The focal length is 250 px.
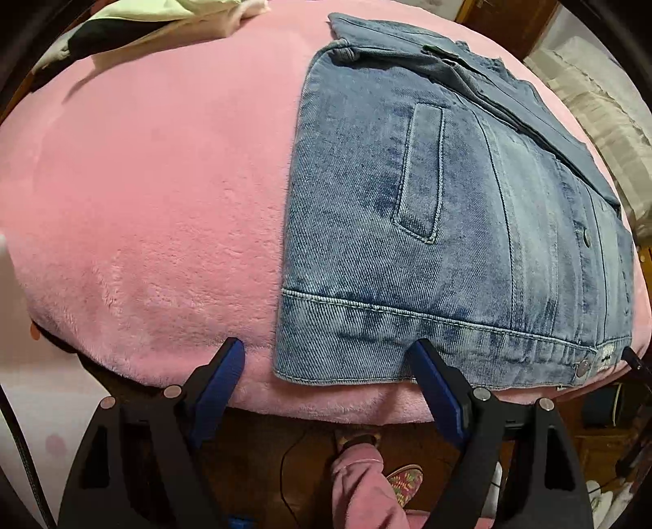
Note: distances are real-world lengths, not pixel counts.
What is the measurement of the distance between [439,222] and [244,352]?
11.8cm

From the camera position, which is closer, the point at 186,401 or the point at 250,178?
the point at 186,401

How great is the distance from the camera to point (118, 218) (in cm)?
10.2

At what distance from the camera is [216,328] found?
10.5 cm

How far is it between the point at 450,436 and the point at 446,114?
20.8cm

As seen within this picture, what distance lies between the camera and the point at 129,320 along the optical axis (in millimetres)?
95

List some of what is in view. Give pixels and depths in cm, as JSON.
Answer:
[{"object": "pink blanket", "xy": [143, 204], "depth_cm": 10.7}, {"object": "denim jacket", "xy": [428, 228], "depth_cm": 12.0}]

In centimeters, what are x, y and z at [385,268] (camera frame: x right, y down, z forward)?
(2.9, -0.4, 11.2)

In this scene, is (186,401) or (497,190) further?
(497,190)

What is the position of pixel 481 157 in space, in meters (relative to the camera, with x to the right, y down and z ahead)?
(0.120, -0.090, 0.145)

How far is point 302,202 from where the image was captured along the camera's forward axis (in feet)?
0.38

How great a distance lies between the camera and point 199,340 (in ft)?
0.34

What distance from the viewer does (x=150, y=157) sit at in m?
0.11

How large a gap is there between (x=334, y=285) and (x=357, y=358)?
3.4 cm

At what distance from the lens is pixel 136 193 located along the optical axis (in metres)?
0.11

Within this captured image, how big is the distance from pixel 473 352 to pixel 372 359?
5.8 cm

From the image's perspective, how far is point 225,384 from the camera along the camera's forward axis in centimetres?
8.5
